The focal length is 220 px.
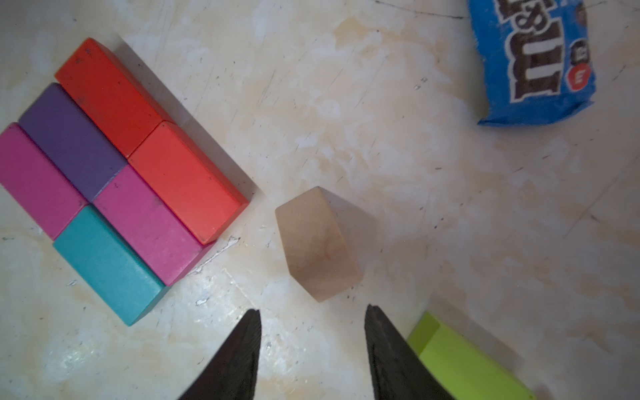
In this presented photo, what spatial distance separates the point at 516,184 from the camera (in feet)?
0.426

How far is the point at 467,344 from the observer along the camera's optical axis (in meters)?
0.117

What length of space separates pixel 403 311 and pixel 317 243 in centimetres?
7.0

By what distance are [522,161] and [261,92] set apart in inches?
6.21

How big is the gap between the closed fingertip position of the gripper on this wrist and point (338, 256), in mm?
28

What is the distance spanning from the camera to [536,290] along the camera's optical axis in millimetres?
130

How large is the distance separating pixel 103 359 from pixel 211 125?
0.149m

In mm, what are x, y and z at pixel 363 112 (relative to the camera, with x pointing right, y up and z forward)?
(31, 44, 132)

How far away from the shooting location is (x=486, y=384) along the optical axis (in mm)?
116

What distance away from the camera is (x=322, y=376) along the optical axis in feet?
0.436

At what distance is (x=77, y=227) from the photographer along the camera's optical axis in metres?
0.122

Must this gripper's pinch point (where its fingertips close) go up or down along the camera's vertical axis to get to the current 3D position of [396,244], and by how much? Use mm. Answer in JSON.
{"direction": "up", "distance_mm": 22}

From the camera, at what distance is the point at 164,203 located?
121mm

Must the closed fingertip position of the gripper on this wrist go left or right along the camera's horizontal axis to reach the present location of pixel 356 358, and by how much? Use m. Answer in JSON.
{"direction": "right", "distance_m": 0.026}

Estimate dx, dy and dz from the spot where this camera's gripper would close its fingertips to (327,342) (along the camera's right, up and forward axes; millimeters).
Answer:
(9, -32, 38)

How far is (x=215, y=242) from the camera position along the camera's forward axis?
0.436ft

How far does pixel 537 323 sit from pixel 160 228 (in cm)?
21.8

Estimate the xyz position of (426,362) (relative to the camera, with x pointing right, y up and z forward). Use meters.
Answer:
(0.060, -0.083, 0.117)

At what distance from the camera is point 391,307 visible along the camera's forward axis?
5.19 inches

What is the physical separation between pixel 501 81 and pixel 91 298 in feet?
0.857

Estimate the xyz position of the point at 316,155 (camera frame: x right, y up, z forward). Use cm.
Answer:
(0.3, 2.0, 13.3)

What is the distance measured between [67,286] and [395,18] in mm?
249
